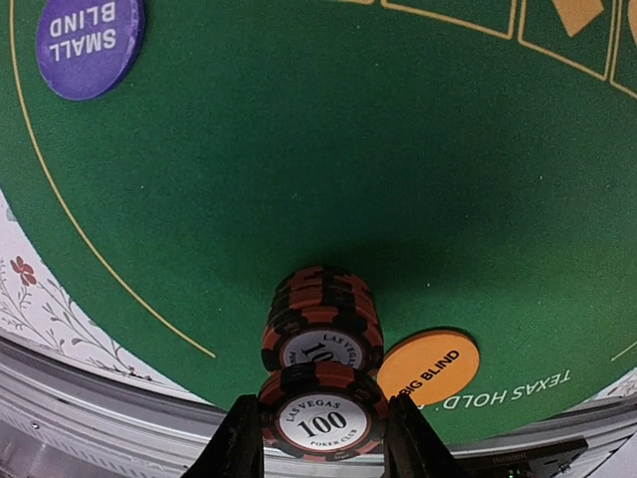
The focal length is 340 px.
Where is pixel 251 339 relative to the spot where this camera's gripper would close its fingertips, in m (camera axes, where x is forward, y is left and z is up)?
(0.043, 0.030, 0.009)

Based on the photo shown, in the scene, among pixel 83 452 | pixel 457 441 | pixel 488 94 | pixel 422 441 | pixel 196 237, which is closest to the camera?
pixel 422 441

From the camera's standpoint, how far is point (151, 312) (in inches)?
5.19

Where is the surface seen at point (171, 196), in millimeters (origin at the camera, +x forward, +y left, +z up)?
(109, 51, 14)

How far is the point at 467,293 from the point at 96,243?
15.1cm

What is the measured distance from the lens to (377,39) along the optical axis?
86 millimetres

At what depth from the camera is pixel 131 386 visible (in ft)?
0.609

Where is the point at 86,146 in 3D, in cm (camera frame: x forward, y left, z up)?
(10.0, 8.5, 3.2)

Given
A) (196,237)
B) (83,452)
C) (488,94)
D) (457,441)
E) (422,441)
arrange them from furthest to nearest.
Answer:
(83,452), (457,441), (196,237), (488,94), (422,441)

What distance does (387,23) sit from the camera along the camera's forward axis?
0.084 m

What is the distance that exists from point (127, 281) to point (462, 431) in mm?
201

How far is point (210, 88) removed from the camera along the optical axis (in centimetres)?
9.3

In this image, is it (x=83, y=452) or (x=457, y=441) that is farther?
(x=83, y=452)

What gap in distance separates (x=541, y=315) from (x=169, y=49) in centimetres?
18.2

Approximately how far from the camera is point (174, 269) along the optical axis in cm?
12.2

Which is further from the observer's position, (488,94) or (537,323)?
(537,323)

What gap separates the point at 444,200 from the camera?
0.355ft

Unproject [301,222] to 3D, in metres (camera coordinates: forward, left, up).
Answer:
(0.113, 0.006, 0.005)

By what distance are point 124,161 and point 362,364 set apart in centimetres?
10.5

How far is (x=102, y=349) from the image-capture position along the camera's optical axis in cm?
14.8

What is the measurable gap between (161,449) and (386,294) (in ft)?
0.662

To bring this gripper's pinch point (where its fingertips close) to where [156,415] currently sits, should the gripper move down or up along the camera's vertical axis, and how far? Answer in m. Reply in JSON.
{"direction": "down", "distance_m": 0.063}

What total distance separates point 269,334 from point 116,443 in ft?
0.706

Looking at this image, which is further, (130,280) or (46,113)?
(130,280)

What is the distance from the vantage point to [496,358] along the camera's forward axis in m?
0.143

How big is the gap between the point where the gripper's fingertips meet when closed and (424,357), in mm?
61

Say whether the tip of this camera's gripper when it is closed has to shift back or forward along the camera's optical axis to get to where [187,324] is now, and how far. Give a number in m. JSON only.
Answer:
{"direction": "forward", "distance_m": 0.041}
